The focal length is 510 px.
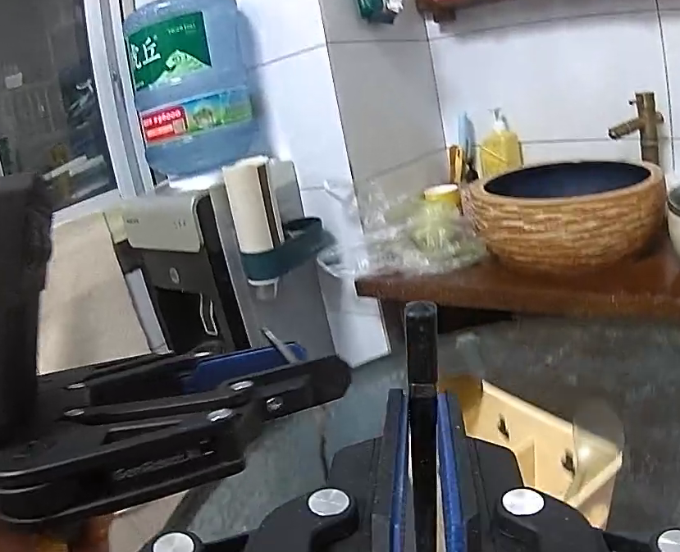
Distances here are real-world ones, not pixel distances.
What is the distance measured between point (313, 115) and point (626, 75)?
2.321ft

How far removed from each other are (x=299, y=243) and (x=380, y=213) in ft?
0.573

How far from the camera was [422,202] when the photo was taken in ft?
3.553

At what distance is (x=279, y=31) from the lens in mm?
1003

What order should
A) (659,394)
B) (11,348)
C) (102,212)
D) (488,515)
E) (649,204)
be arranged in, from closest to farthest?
(488,515)
(11,348)
(659,394)
(649,204)
(102,212)

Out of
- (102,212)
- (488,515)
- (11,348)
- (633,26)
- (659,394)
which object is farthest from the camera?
(102,212)

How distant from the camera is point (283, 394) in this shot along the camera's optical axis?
0.178 metres

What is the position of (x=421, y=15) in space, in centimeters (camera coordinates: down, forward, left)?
(-67.6, 117.7, -19.1)

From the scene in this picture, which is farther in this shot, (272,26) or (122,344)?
(122,344)

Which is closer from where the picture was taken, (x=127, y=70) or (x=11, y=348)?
(x=11, y=348)

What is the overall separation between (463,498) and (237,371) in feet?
0.526

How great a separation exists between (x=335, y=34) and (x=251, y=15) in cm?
22.9

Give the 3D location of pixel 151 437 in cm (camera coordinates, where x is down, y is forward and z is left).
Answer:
(4.4, 12.8, 5.3)

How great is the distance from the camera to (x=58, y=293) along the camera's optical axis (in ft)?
3.391

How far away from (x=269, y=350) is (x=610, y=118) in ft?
3.549

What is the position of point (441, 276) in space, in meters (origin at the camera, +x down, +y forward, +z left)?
(0.001, 0.955, -0.194)

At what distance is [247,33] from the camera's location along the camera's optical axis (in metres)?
1.062

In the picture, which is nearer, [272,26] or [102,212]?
[272,26]

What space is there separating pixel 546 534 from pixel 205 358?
0.600 ft

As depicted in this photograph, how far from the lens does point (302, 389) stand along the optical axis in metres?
0.183

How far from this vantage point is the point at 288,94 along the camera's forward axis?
3.457 feet

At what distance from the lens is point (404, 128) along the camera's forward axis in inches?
45.81

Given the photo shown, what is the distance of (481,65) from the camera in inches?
45.40
